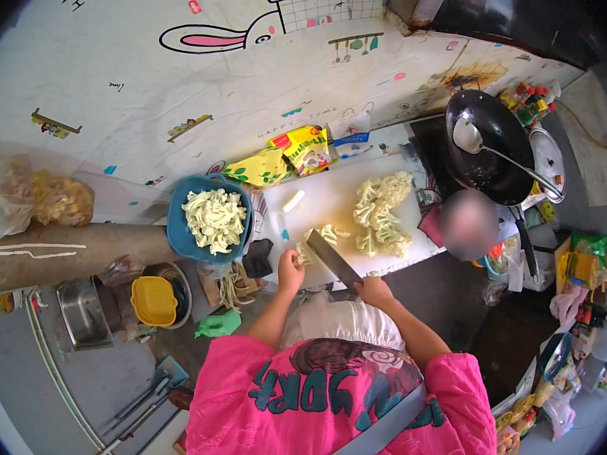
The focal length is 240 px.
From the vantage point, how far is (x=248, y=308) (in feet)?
4.109

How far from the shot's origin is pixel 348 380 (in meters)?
0.227

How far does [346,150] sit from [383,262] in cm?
35.0

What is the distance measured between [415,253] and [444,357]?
0.394 metres

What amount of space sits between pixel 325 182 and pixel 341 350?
1.602 feet

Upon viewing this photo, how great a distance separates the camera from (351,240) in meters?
0.659

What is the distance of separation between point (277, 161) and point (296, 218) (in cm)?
19.3

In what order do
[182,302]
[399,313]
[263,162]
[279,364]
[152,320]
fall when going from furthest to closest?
1. [182,302]
2. [152,320]
3. [263,162]
4. [399,313]
5. [279,364]

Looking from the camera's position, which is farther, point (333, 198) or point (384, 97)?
point (333, 198)

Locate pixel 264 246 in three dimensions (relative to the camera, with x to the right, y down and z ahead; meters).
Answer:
(-0.116, 0.056, 0.693)

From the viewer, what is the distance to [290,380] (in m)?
0.251

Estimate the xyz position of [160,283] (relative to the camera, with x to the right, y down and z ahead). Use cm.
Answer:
(-61.9, 23.4, 85.8)

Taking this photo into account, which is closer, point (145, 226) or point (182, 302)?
point (145, 226)

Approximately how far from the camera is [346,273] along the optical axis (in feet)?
2.287

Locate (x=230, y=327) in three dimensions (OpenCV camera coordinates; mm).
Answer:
(-403, 547, 1165)

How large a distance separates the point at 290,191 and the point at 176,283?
804 millimetres

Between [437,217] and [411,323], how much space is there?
386mm

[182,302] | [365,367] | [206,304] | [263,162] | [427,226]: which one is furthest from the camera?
[206,304]

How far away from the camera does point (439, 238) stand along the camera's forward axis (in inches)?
24.56

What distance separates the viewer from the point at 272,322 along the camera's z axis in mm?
448

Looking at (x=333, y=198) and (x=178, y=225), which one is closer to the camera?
(x=178, y=225)

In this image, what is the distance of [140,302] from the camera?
34.18 inches

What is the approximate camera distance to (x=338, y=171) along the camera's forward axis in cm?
66.8
